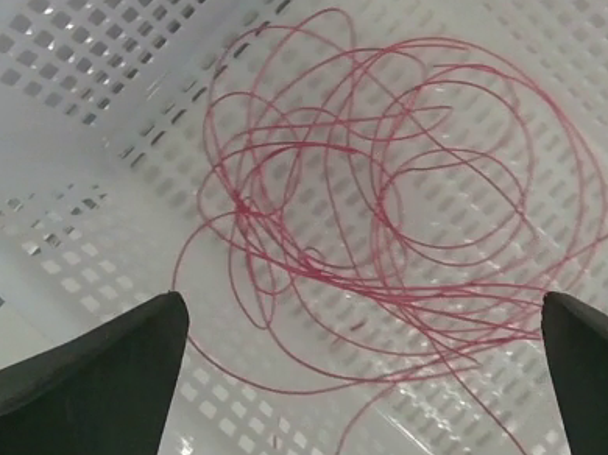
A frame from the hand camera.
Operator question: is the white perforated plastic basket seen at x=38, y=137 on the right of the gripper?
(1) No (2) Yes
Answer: (1)
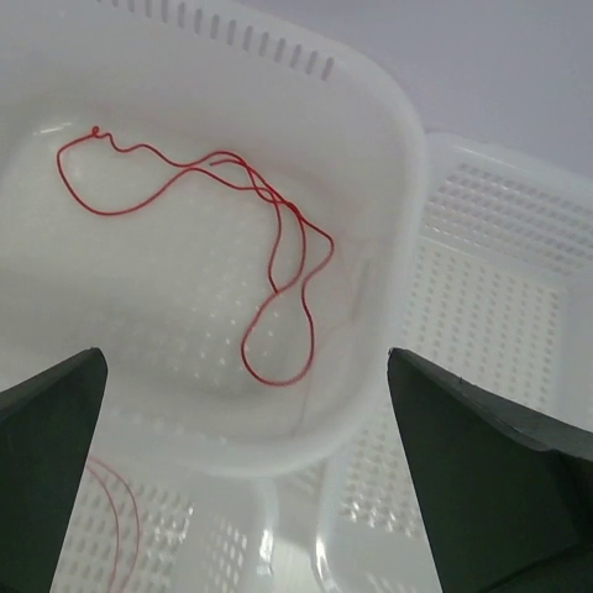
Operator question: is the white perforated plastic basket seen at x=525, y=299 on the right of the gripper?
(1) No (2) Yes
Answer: (2)
